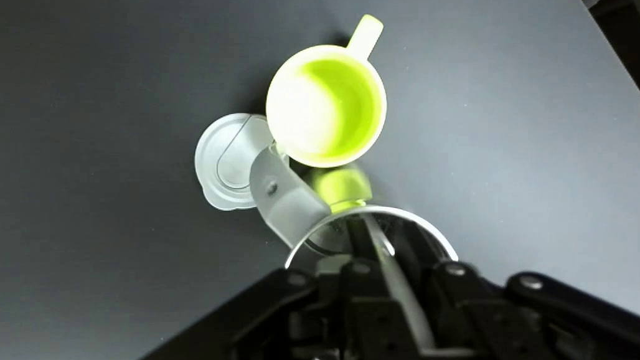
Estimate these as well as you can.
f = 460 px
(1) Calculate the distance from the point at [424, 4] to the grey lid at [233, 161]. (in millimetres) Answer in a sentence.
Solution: distance from the point at [424, 4] to the grey lid at [233, 161] is roughly 217 millimetres
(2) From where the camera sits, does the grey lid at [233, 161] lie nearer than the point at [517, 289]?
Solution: Nope
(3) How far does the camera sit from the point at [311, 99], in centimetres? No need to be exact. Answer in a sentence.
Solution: The estimated depth of the point at [311, 99] from the camera is 41 centimetres.
